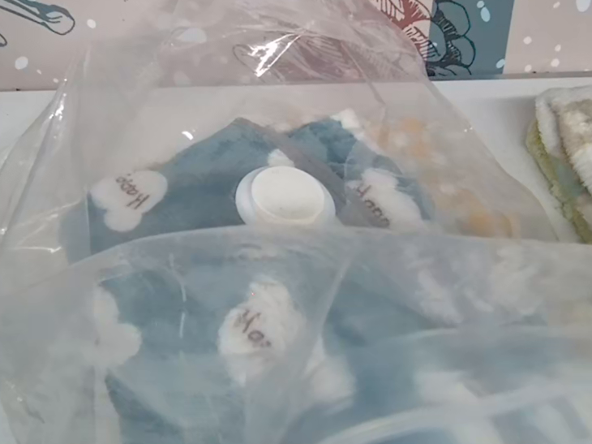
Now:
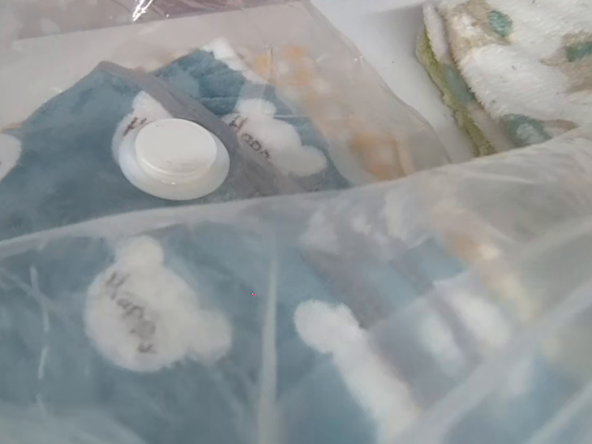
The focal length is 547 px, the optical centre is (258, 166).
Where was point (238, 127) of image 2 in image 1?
[361, 193]
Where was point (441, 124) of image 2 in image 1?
[551, 212]
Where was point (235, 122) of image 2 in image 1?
[360, 189]
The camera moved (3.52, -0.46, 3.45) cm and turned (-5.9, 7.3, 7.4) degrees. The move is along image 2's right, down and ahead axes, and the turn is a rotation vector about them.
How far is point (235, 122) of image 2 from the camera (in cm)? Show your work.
In image 1: (360, 189)
Lens distortion: small
Corrected for the turn = (360, 189) rotated by (5.9, -7.3, -7.4) degrees = (288, 124)
Shift in x = 288 - 235 = 53 px
Pixels from centre = 288 - 258 = 30 px
Depth = (focal length × move right - pixels from centre × move ahead) / shift = (547 × 3.52 - 30 × 3.45) / 53 = (1925.44 - 103.5) / 53 = 1821.94 / 53 = 34.4 cm
